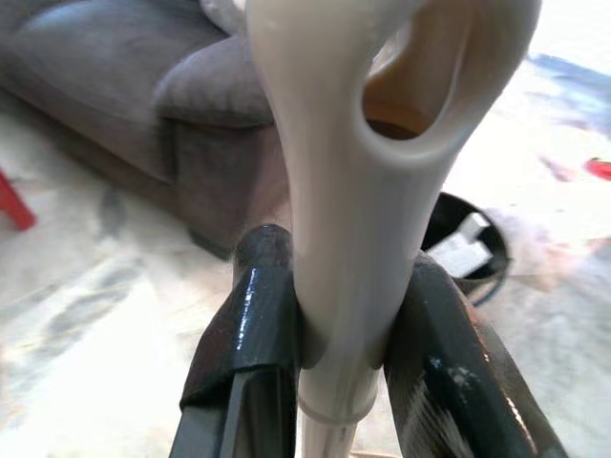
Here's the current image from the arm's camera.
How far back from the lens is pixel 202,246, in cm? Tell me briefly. Along the camera's viewing axis, pixel 202,246 is 102.8 cm out.
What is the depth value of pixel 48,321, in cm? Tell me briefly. Pixel 48,321 is at a depth of 85.3 cm.
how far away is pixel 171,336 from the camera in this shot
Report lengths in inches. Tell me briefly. The distance between the lens and pixel 171,336 is 34.3 in.
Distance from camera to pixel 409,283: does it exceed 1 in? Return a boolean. true
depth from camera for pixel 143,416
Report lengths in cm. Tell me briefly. The z-distance from the camera to pixel 143,416 is 76.0 cm.
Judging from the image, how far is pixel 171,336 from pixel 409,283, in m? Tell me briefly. The vector from pixel 171,336 to pixel 409,283 has a length of 0.900 m.
